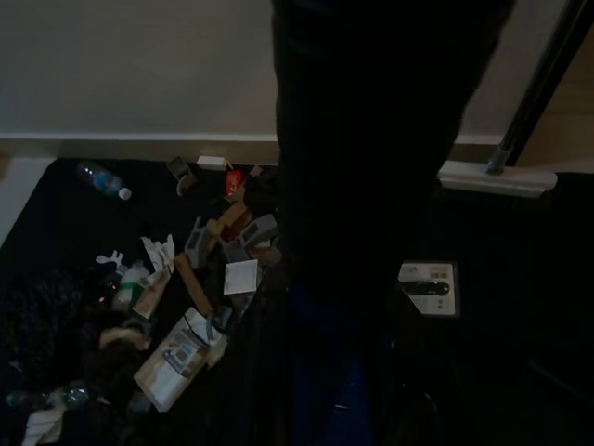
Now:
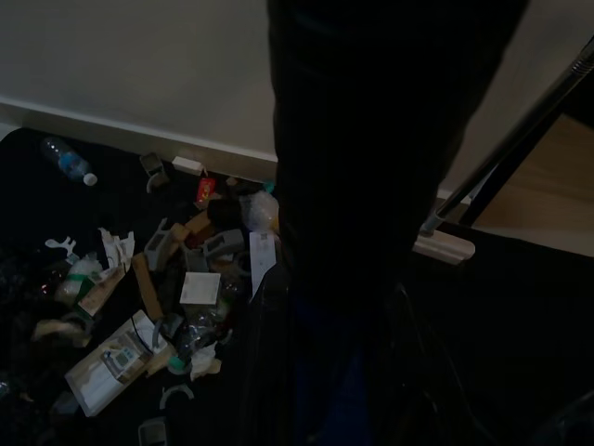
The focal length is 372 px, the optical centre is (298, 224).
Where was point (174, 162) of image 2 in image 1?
[199, 161]
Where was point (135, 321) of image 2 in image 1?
[188, 318]
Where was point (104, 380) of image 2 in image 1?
[170, 377]
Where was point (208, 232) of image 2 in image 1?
[242, 223]
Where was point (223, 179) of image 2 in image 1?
[248, 170]
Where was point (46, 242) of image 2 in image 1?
[97, 259]
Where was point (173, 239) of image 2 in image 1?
[209, 235]
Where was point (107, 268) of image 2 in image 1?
[153, 272]
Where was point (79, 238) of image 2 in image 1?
[124, 249]
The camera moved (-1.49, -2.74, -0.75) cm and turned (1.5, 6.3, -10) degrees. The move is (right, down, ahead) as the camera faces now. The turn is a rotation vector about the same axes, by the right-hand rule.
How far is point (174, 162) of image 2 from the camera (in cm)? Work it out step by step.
In image 1: (199, 161)
Lens distortion: small
Without the rotation = (199, 161) rotated by (-1.5, -6.3, 10) degrees = (167, 149)
Disparity in y = 149 - 162 = -13 px
Pixels from centre = 149 - 224 = -75 px
Depth = (focal length * move down - pixels from centre * move ahead) / disparity = (372 * (-2.74) - (-75) * (-0.75)) / (-13) = (-1019.28 - 56.25) / (-13) = -1075.53 / (-13) = 82.7 cm
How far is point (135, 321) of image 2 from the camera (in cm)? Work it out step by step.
In image 1: (188, 318)
Lens distortion: small
Without the rotation = (188, 318) rotated by (-1.5, -6.3, 10) degrees = (125, 307)
Disparity in y = 307 - 321 = -14 px
Pixels from centre = 307 - 224 = 83 px
Depth = (focal length * move down - pixels from centre * move ahead) / disparity = (372 * (-2.74) - 83 * (-0.75)) / (-14) = (-1019.28 - (-62.25)) / (-14) = -957.03 / (-14) = 68.4 cm
